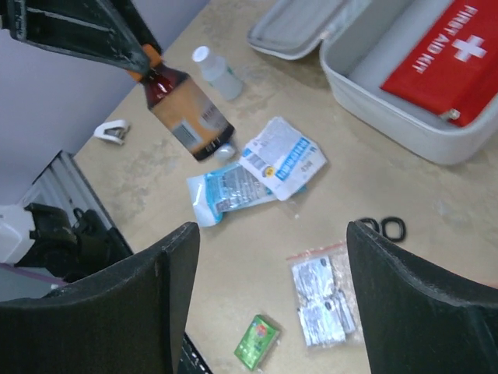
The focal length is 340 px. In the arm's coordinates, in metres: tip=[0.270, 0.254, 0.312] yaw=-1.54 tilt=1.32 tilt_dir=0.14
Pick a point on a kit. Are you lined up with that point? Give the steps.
Kit: at (438, 74)
Going straight down, the gripper lands at: (371, 294)
Error right in the image ≈ 0.119 m
Error up in the image ≈ 0.262 m
Image right, in the arm's axes = (cos(yaw), sin(yaw)) = (cos(-1.54), sin(-1.54)) = (0.031, -1.000)
Image up, in the arm's axes = (-sin(yaw), cos(yaw)) = (1.000, 0.031)
Move = error right × image right + error up × image up = 0.119 × (0.031, -1.000) + 0.262 × (1.000, 0.031) = (0.266, -0.111) m
Target = tip + move = (0.270, 0.254) + (0.266, -0.111) = (0.536, 0.143) m
Length of the move = √(0.266² + (-0.111)²) = 0.288 m
Lined up (within 0.02 m)? 0.288 ≥ 0.02, so no
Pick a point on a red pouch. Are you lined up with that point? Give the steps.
Red pouch: at (486, 34)
Going straight down, the gripper lands at: (371, 294)
Error right in the image ≈ 0.182 m
Error up in the image ≈ 0.303 m
Image right, in the arm's axes = (cos(yaw), sin(yaw)) = (cos(-1.54), sin(-1.54)) = (0.031, -1.000)
Image up, in the arm's axes = (-sin(yaw), cos(yaw)) = (1.000, 0.031)
Move = error right × image right + error up × image up = 0.182 × (0.031, -1.000) + 0.303 × (1.000, 0.031) = (0.309, -0.173) m
Target = tip + move = (0.270, 0.254) + (0.309, -0.173) = (0.579, 0.081) m
Length of the move = √(0.309² + (-0.173)²) = 0.354 m
Lined up (within 0.02 m)? 0.354 ≥ 0.02, so no
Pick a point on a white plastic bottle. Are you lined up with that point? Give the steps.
White plastic bottle: at (215, 70)
Going straight down, the gripper lands at: (371, 294)
Error right in the image ≈ -0.190 m
Error up in the image ≈ 0.337 m
Image right, in the arm's axes = (cos(yaw), sin(yaw)) = (cos(-1.54), sin(-1.54)) = (0.031, -1.000)
Image up, in the arm's axes = (-sin(yaw), cos(yaw)) = (1.000, 0.031)
Move = error right × image right + error up × image up = -0.190 × (0.031, -1.000) + 0.337 × (1.000, 0.031) = (0.331, 0.200) m
Target = tip + move = (0.270, 0.254) + (0.331, 0.200) = (0.601, 0.454) m
Length of the move = √(0.331² + 0.200²) = 0.387 m
Lined up (within 0.02 m)? 0.387 ≥ 0.02, so no
